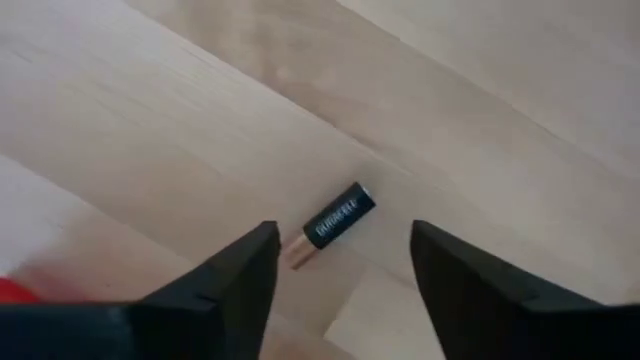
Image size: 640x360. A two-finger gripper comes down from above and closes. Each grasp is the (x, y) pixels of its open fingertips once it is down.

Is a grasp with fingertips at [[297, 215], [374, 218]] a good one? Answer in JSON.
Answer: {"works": false, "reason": "slips"}

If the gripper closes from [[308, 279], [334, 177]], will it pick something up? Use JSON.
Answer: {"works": false, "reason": "slips"}

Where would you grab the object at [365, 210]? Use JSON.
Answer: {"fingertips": [[309, 188], [361, 244]]}

